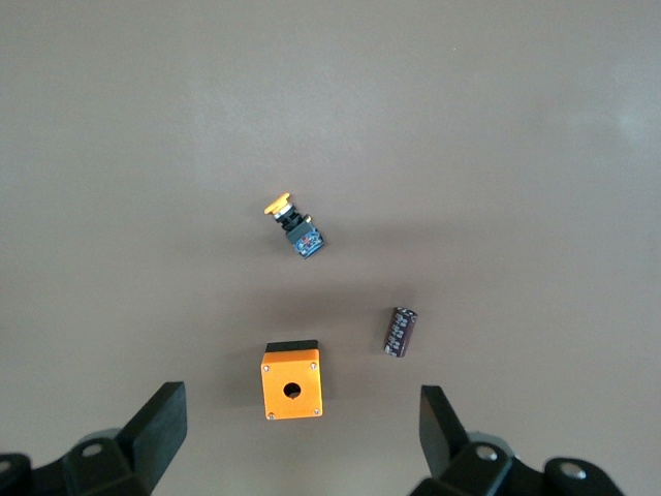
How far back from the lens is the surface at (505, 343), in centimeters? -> The camera is 56.8 centimeters from the surface at (505, 343).
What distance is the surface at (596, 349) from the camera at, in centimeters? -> Roughly 57.7 centimeters from the viewpoint.
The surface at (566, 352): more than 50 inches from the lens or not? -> nope
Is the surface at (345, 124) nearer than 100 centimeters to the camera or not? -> yep
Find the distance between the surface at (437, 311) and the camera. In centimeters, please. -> Roughly 55.4 centimeters.
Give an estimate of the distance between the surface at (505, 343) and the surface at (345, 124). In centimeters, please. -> Best guess: 37.8 centimeters.
